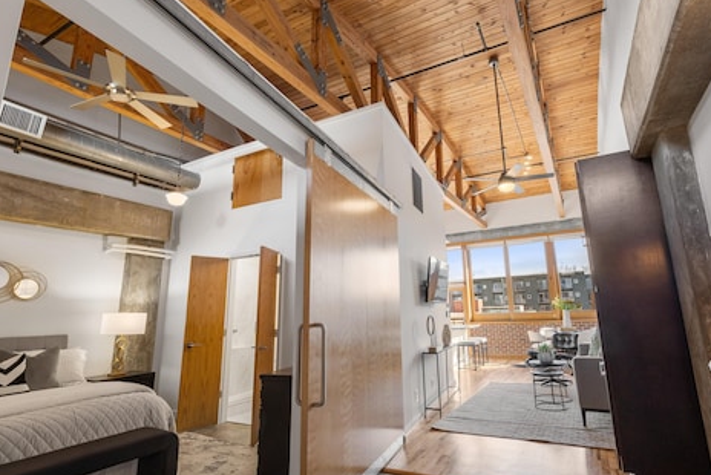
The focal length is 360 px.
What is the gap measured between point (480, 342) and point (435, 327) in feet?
7.42

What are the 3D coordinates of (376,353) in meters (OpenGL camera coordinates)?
(0.20, -0.99, -3.12)

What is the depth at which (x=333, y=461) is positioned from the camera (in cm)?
235

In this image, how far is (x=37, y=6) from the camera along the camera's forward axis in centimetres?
411

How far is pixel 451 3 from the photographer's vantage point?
3458mm

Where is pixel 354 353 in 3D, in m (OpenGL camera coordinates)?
(0.02, -0.87, -2.75)

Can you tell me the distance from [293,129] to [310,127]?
0.12 meters

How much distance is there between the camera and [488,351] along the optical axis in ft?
29.1

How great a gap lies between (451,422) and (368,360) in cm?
188

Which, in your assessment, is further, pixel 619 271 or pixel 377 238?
pixel 377 238

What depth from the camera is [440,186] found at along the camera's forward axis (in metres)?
5.96

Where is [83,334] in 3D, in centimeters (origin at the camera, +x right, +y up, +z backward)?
(-343, -124, -502)

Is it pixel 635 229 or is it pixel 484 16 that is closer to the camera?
pixel 635 229

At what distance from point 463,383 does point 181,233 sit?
526 cm

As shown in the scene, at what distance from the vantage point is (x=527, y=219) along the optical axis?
29.0 feet

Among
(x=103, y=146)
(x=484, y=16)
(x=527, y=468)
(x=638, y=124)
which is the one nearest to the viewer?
(x=638, y=124)

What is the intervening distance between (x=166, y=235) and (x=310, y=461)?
4660 mm

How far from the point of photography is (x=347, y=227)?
2813mm

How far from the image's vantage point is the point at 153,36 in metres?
1.52

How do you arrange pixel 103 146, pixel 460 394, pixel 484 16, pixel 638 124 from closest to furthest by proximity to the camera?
pixel 638 124 < pixel 484 16 < pixel 103 146 < pixel 460 394

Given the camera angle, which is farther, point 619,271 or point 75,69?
point 75,69

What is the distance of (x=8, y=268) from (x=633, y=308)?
624 centimetres

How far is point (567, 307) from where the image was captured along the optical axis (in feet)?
25.4
